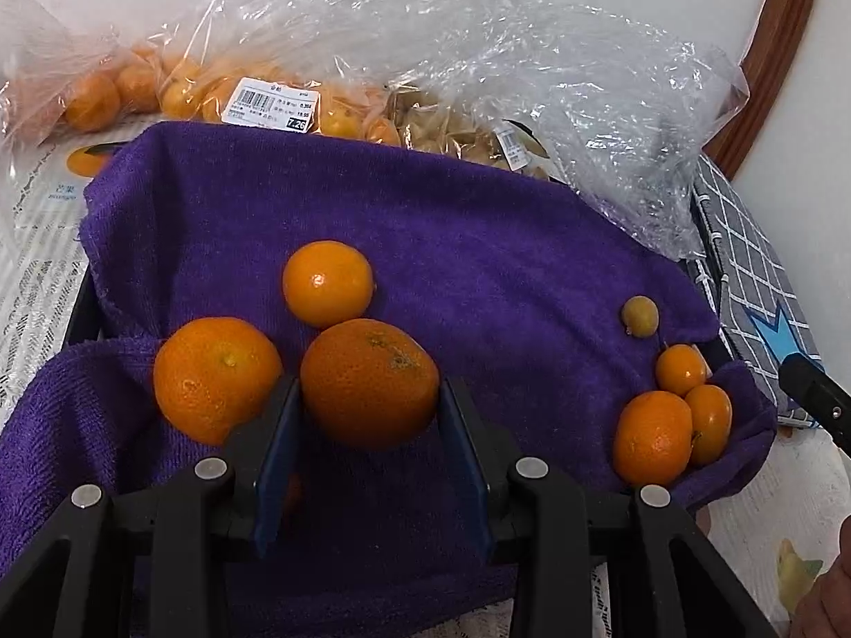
From the purple towel at 446,242, is the orange at 370,384 down or up in the frame? down
In camera depth, does carrying the orange at 370,384 to the purple towel at 446,242 take it farther from the lens or closer to the lens? farther
Does the orange at 370,384 have a width larger than 0.87in? (yes/no) yes
